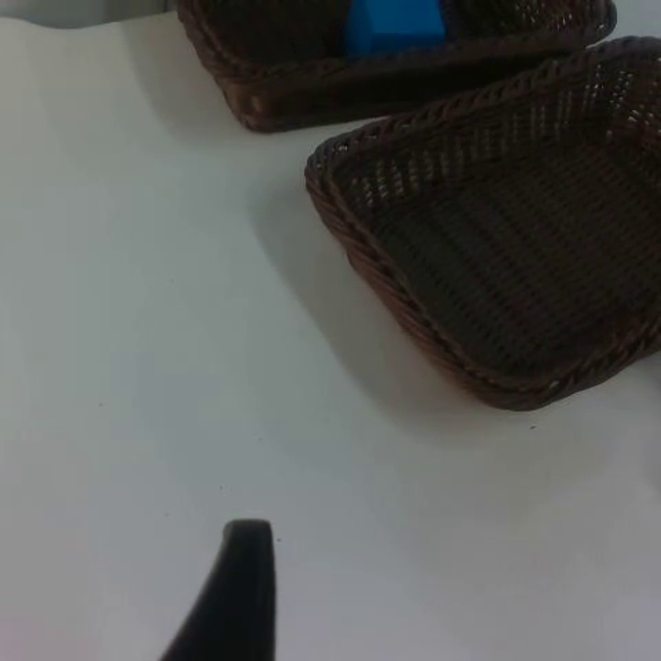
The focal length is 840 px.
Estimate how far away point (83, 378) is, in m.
0.463
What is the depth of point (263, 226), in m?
0.533
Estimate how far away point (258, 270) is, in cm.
51.4
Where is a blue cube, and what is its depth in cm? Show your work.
Location: (380, 26)
Edge pixels: (346, 28), (444, 28)
Size in pixels = 444 − 346 = 98 px
Actual size ≈ 6.5 cm
Distance = focal length × actual size / size in pixels = 840 × 6.5 / 98 = 55.7 cm
